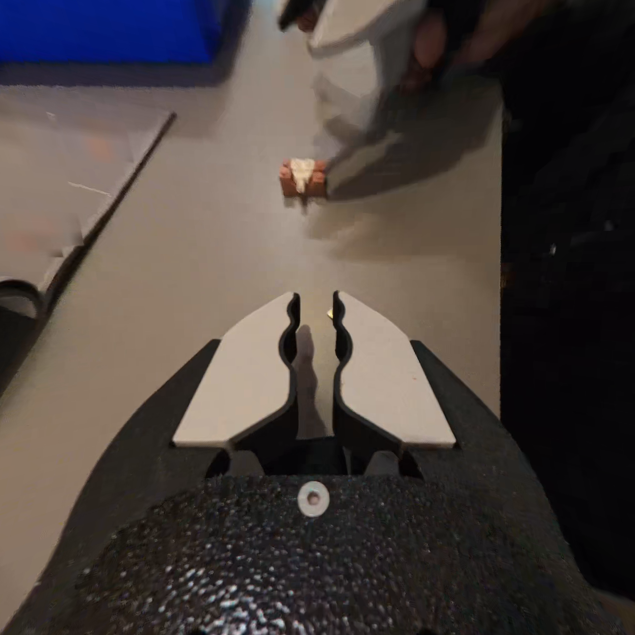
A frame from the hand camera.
- nearer the camera? pixel column 391, row 115 or pixel column 616, row 511
Reply in plain English.
- Of the two, pixel column 391, row 115 and pixel column 616, row 511, the one nearest the camera is pixel column 616, row 511.
- whether pixel column 100, row 334 is farther from the viewer than pixel column 296, row 155
Yes or no?
- No
- Is pixel column 398, row 317 farther from the camera than pixel column 274, row 218, or is it the other way around? Reply in plain English.
- Comparing pixel column 398, row 317 with pixel column 274, row 218, the object at greater depth is pixel column 274, row 218.
- Depth estimate for pixel column 447, row 212, please. Reply in plain English.
- Measured from the camera, pixel column 447, row 212 is 192 mm away.
- Q: distance between pixel column 100, row 334 and pixel column 398, row 317? Reply in plain English.
- A straight line from pixel column 100, row 334 to pixel column 398, row 317 would be 196 mm long.
